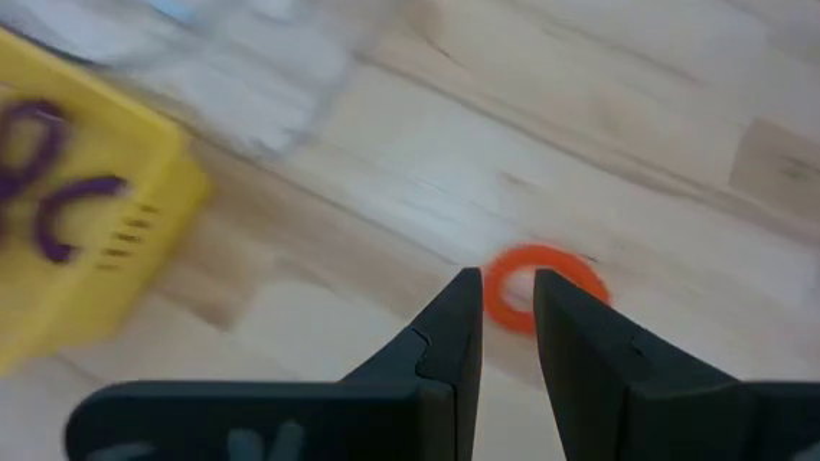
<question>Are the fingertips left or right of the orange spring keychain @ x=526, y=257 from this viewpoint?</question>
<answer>Left</answer>
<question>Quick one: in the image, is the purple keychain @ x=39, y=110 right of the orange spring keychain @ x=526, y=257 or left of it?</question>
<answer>Left</answer>
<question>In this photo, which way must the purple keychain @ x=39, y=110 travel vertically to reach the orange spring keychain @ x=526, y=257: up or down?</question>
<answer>Down</answer>
